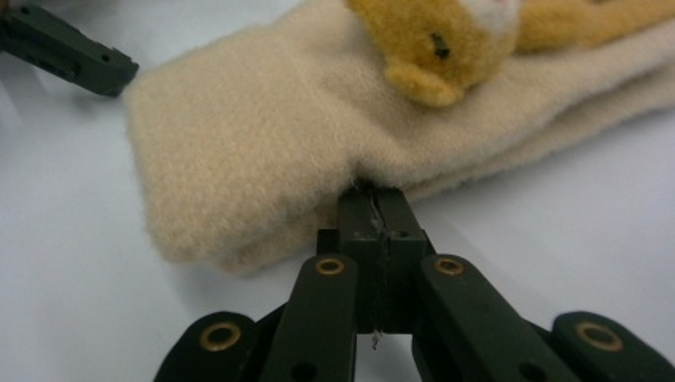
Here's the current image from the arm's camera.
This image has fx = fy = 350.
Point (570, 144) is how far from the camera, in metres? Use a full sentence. Relative to the camera, point (570, 144) sits at a depth of 0.124 m.
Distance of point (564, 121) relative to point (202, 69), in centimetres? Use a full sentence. Point (564, 121) lies at a distance from point (202, 69) of about 12.1 cm.
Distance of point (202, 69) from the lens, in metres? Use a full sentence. The distance from the camera to point (202, 69) is 0.101 m.
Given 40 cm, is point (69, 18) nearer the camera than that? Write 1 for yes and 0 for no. 1
